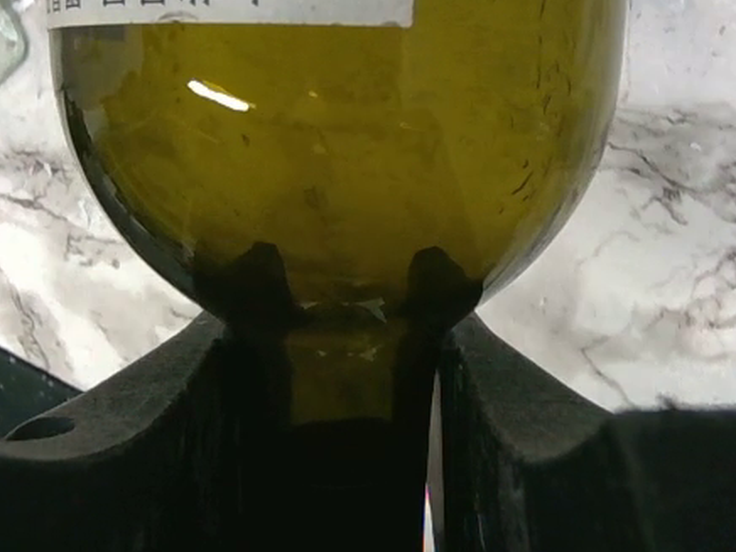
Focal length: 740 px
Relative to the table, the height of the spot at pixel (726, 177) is 0.0 cm.
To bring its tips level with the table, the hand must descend 13.6 cm.
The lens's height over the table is 27.1 cm.
